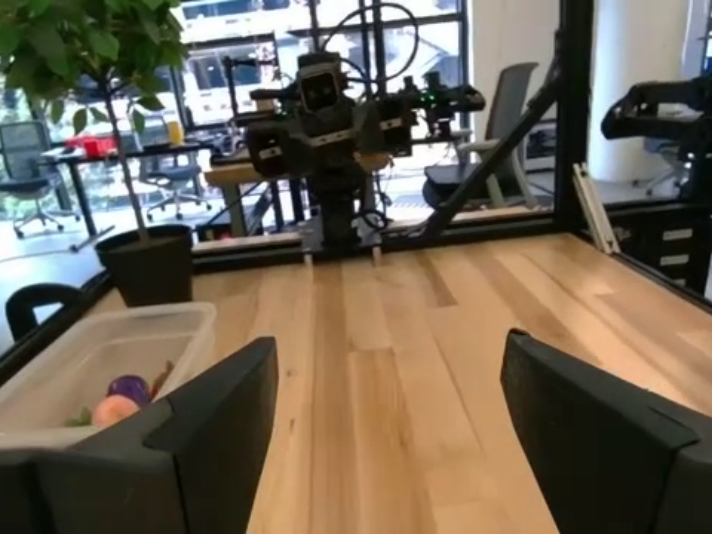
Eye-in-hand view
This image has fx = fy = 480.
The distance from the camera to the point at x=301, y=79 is 55.5 centimeters.
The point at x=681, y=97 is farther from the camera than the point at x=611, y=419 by 70.6 centimeters.
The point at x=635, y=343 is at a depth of 44.6 centimeters.
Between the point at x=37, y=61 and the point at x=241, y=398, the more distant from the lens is the point at x=37, y=61.
